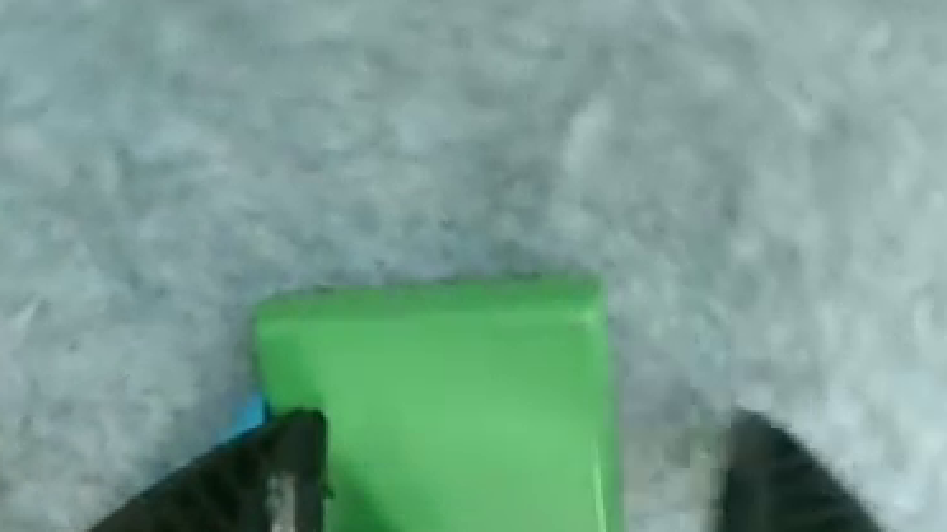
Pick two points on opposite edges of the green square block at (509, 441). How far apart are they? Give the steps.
Actual size ≈ 2.8 cm
Opposite edges: (331, 452), (616, 435)
Apparent size = √((616 − 331)² + (452 − 435)²) = 286 px
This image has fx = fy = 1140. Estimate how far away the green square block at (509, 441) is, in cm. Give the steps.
Distance from the camera = focal length × actual size ÷ apparent size = 1140 × 2.8 ÷ 286 = 11.2 cm
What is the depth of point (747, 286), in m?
0.114
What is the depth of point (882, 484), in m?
0.122
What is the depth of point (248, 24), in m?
0.105
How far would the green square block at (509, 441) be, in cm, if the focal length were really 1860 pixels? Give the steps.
Distance from the camera = focal length × actual size ÷ apparent size = 1860 × 2.8 ÷ 286 = 18.2 cm
